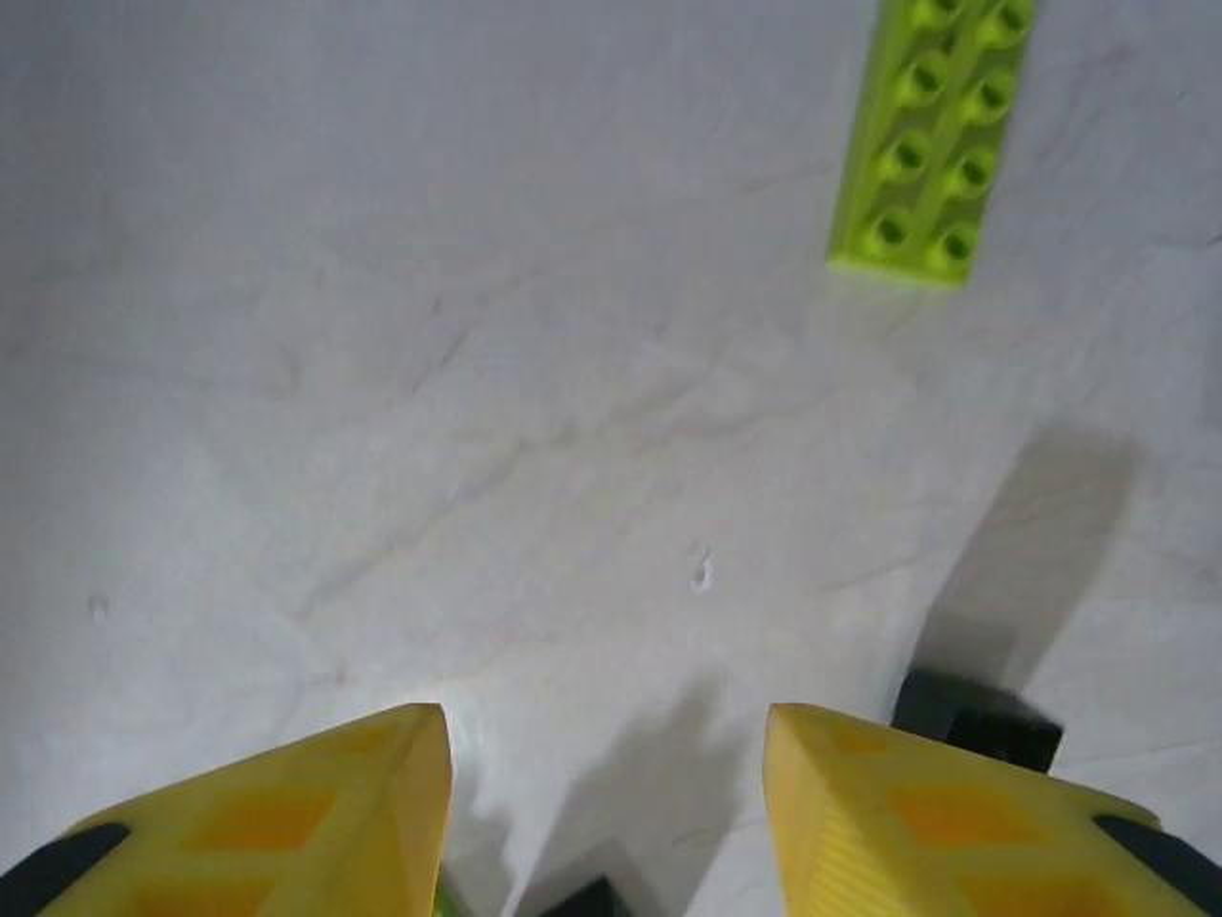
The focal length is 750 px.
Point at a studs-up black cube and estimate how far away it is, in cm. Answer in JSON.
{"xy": [978, 717], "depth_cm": 17.5}
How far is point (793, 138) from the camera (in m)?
0.169
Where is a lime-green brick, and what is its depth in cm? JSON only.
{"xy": [940, 86], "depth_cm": 15.7}
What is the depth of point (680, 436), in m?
0.177
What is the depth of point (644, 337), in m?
0.171
